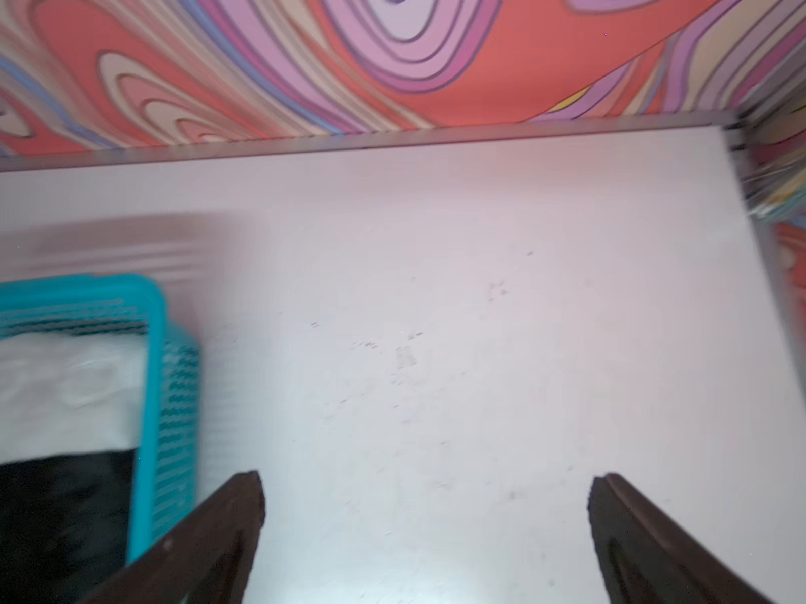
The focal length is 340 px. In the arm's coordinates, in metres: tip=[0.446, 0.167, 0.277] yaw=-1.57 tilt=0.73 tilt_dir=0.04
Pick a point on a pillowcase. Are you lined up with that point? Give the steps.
Pillowcase: pixel (55, 408)
Where the gripper would land if lowered straight down: (450, 426)
Error right in the picture ≈ -0.311 m
Error up in the picture ≈ 0.014 m
Picture right, in the arm's axes = (cos(yaw), sin(yaw)) = (cos(-1.57), sin(-1.57)) = (0.001, -1.000)
Picture up, in the arm's axes = (-sin(yaw), cos(yaw)) = (1.000, 0.001)
Move = error right * picture right + error up * picture up = -0.311 * (0.001, -1.000) + 0.014 * (1.000, 0.001) = (0.014, 0.311) m
Target = tip + move = (0.446, 0.167) + (0.014, 0.311) = (0.460, 0.478) m
Length of the move = sqrt(0.014^2 + 0.311^2) = 0.311 m
Lined up (within 0.02 m)? 0.311 >= 0.02, so no
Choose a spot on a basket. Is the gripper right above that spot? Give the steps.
Basket: pixel (153, 314)
Where the gripper would land if lowered straight down: (450, 426)
Error right in the picture ≈ -0.242 m
Error up in the picture ≈ 0.085 m
Picture right, in the arm's axes = (cos(yaw), sin(yaw)) = (cos(-1.57), sin(-1.57)) = (0.001, -1.000)
Picture up, in the arm's axes = (-sin(yaw), cos(yaw)) = (1.000, 0.001)
Move = error right * picture right + error up * picture up = -0.242 * (0.001, -1.000) + 0.085 * (1.000, 0.001) = (0.085, 0.242) m
Target = tip + move = (0.446, 0.167) + (0.085, 0.242) = (0.531, 0.409) m
Length of the move = sqrt(0.085^2 + 0.242^2) = 0.256 m
Lined up (within 0.02 m)? 0.256 >= 0.02, so no
